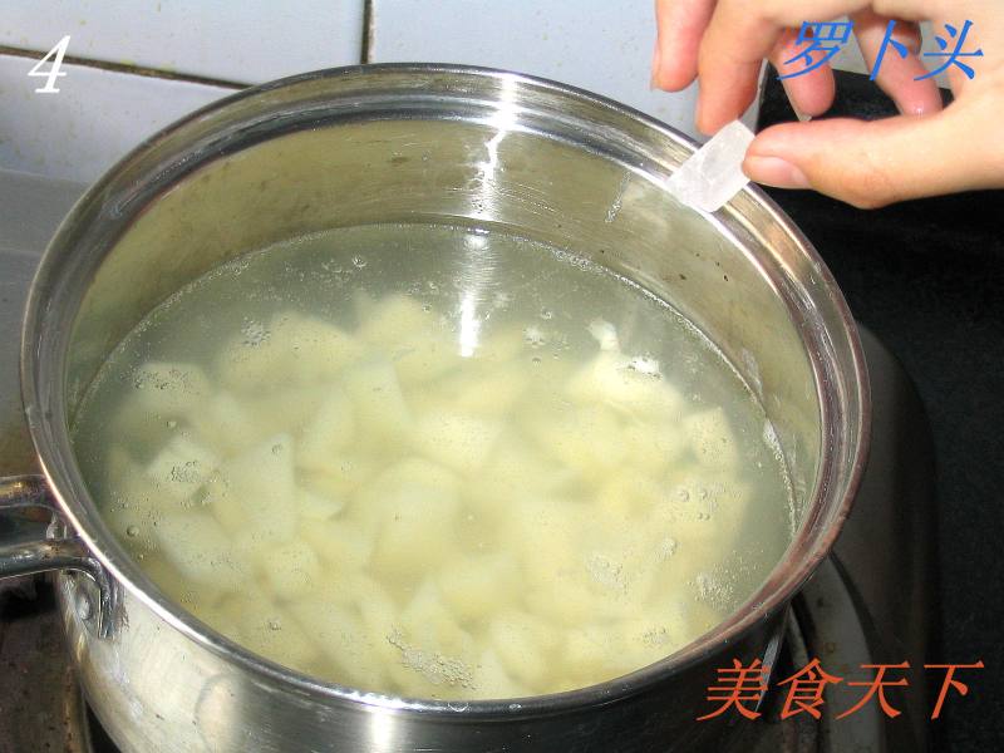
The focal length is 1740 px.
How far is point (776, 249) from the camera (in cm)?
48.6
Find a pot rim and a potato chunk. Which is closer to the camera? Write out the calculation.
Pot rim: at (392, 703), depth ≈ 35.3 cm
Potato chunk: at (262, 488), depth ≈ 48.6 cm
Comparison: 35.3 < 48.6
Closer to the camera: pot rim
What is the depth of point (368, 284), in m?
0.56
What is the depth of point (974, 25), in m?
0.39
